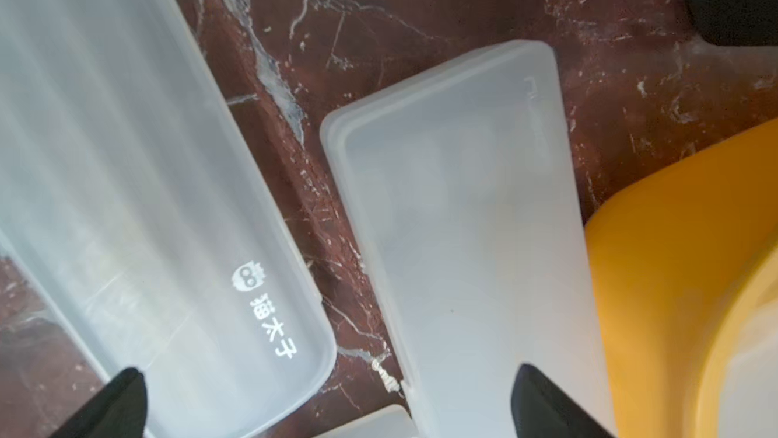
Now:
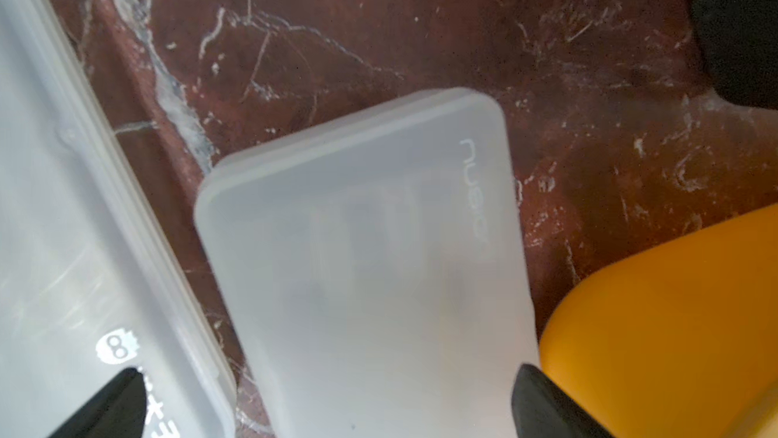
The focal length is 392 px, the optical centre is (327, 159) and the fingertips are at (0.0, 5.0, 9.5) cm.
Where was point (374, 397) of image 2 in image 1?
[464, 295]
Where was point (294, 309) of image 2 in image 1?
[403, 225]
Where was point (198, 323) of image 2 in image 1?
[299, 260]
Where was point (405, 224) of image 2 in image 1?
[483, 151]
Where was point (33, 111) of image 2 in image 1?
[167, 86]
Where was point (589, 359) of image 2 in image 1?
[624, 257]
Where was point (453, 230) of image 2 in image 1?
[519, 153]
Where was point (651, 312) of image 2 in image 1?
[665, 213]
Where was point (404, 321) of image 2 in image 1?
[485, 232]
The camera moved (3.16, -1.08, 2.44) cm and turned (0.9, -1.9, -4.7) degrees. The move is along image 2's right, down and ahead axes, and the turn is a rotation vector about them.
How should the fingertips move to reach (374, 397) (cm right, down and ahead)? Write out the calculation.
Match in image 1: (464, 295)
Lens distortion: small
Corrected for the turn = (464, 295) rotated by (-0.9, 1.9, 4.7) degrees = (467, 315)
Shift in x = 467 - 374 = 93 px
Pixels from centre = 467 - 327 = 140 px
Depth = (focal length * move right - pixels from centre * move ahead) / shift = (392 * 3.16 - 140 * 2.44) / 93 = (1238.72 - 341.6) / 93 = 897.12 / 93 = 9.6 cm
Right of the camera ≈ 1.2 cm
Down from the camera ≈ 5.5 cm
From the fingertips = (right, down, depth) - fingertips = (1.2, 5.5, 9.6) - (0.0, 5.0, 9.5) = (1.2, 0.5, 0.1) cm
If I closed now, would that point be between the fingertips? yes
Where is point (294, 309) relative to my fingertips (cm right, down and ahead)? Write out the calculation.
Match in image 1: (403, 225)
Lens distortion: small
Corrected for the turn = (403, 225) rotated by (-0.9, 1.9, 4.7) degrees = (411, 238)
Shift in x = 411 - 294 = 117 px
Pixels from centre = 411 - 327 = 84 px
Depth = (focal length * move right - pixels from centre * move ahead) / shift = (392 * 3.16 - 84 * 2.44) / 117 = (1238.72 - 204.96) / 117 = 1033.76 / 117 = 8.8 cm
Right of the camera ≈ -0.7 cm
Down from the camera ≈ 3.2 cm
From the fingertips = (right, down, depth) - fingertips = (-0.7, 3.2, 8.8) - (0.0, 5.0, 9.5) = (-0.7, -1.8, -0.7) cm
If I closed now, would that point be between the fingertips? no
